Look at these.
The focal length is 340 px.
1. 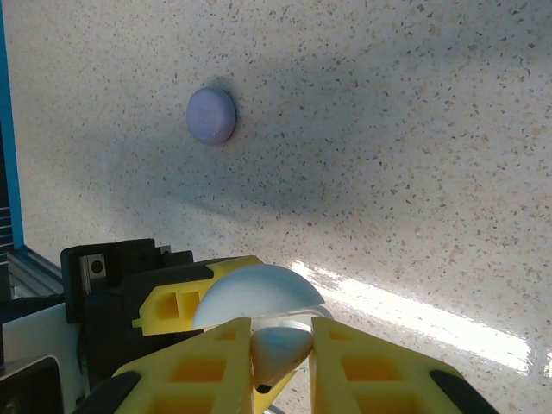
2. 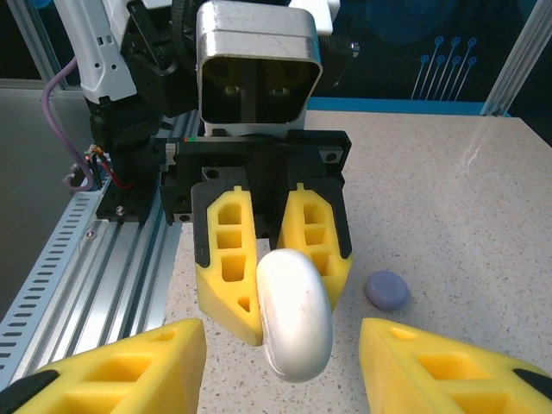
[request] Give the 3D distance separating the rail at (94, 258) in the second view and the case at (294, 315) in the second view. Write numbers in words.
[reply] Sixteen inches.
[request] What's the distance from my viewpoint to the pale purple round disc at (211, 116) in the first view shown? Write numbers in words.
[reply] Eleven inches.
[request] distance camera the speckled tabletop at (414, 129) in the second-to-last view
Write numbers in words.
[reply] Nine inches.
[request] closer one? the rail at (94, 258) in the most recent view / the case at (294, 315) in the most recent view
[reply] The case.
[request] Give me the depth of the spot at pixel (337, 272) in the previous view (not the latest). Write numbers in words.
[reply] Ten inches.
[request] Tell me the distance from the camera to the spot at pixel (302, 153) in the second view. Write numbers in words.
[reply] Seven inches.
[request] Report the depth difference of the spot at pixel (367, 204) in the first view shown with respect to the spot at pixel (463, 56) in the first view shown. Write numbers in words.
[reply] Two inches.
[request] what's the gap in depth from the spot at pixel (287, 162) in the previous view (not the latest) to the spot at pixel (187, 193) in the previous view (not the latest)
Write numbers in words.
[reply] Three inches.
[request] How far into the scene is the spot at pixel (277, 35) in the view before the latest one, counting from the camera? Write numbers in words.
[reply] Ten inches.
